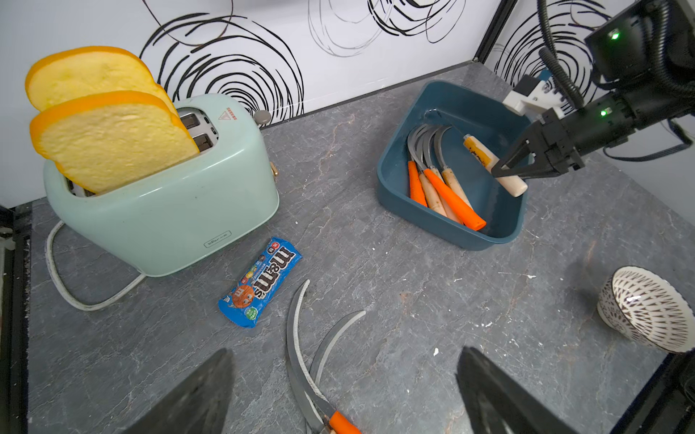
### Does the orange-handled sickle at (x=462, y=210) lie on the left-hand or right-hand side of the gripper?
right

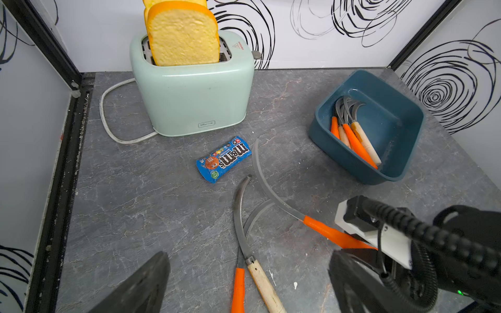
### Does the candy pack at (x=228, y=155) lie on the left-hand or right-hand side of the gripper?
left

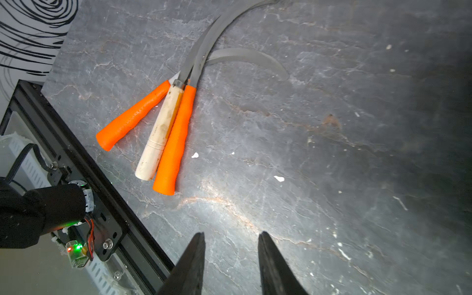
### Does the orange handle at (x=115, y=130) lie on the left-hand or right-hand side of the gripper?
left

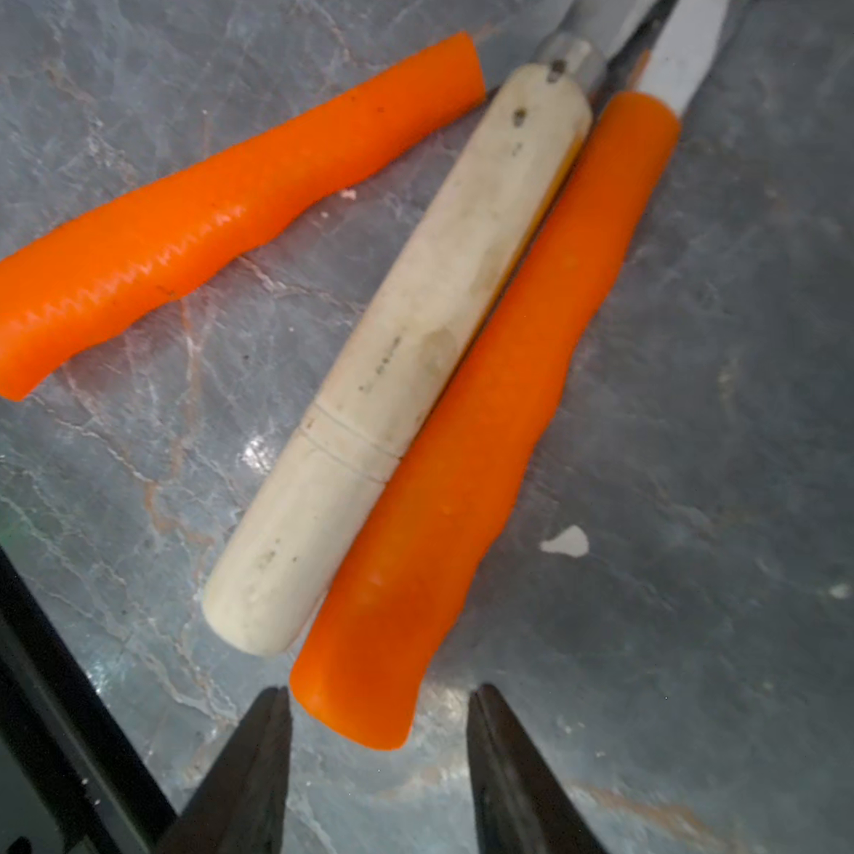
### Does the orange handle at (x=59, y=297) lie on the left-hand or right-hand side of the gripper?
left

